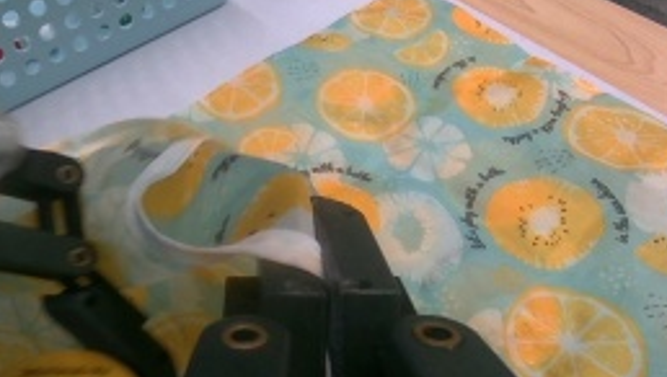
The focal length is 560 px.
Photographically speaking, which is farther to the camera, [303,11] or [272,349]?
[303,11]

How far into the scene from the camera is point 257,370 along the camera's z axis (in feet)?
0.209

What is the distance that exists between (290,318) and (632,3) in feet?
5.350

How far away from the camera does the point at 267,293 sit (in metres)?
0.082

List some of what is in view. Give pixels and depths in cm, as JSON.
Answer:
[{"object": "orange-print bag", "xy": [533, 187], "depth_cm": 27.5}]

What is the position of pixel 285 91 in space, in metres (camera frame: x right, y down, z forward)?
(-0.027, -0.052, 0.305)

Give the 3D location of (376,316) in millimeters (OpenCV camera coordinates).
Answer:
(6, 18, 80)

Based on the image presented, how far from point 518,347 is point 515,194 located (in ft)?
0.242

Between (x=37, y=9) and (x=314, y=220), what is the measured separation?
0.782 ft

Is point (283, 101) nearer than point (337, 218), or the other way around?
point (337, 218)

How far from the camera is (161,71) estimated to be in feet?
1.066

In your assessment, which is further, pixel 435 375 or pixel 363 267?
pixel 363 267

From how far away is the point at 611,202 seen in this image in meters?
0.268

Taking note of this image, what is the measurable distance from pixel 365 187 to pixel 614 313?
11.5cm

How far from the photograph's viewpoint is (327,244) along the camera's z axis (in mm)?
96

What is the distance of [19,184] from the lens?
12.6 cm

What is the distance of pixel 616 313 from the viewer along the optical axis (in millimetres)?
238

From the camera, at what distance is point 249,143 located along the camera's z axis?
28.6 cm
